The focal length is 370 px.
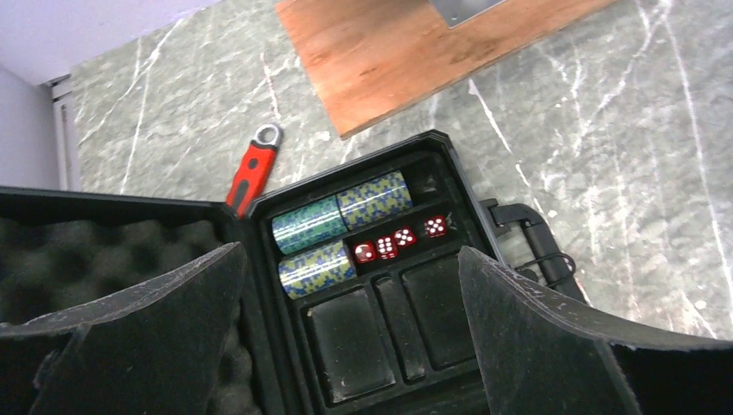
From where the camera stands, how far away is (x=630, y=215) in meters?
0.357

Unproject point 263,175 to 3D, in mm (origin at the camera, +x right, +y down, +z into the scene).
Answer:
(-116, -39, 423)

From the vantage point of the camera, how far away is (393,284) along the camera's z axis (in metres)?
0.360

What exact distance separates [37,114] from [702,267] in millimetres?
837

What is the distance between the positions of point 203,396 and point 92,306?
0.047m

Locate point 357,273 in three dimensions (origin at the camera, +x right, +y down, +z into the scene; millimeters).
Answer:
(-8, 64, 374)

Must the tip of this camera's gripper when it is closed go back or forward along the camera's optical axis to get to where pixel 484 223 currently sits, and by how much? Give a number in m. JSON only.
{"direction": "forward", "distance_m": 0.180}

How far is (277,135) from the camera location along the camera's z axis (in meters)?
0.438

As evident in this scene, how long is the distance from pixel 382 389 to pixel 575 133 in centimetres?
32.2

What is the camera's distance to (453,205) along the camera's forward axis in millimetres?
355

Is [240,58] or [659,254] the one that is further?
[240,58]

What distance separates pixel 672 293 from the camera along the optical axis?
0.333 meters

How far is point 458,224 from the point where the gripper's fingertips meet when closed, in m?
0.228

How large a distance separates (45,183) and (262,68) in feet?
1.134

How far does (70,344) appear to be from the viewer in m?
0.062

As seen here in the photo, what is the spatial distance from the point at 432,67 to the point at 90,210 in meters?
0.361

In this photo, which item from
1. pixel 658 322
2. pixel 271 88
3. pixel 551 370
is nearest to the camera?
pixel 551 370

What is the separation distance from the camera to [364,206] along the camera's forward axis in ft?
1.173

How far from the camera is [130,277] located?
290 millimetres

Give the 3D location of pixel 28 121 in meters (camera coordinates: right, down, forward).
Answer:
(-0.480, -0.126, 0.525)

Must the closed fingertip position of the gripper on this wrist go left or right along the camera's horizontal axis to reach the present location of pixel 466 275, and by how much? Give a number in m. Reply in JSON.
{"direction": "right", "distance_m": 0.043}

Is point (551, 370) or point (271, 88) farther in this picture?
point (271, 88)

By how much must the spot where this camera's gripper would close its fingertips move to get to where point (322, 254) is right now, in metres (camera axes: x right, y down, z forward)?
(-0.034, 0.025, 0.203)

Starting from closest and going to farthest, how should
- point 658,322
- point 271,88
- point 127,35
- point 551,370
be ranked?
point 551,370 → point 658,322 → point 271,88 → point 127,35

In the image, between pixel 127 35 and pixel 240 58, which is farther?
pixel 127 35

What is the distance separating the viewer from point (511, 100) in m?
0.411

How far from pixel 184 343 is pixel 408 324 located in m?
0.275
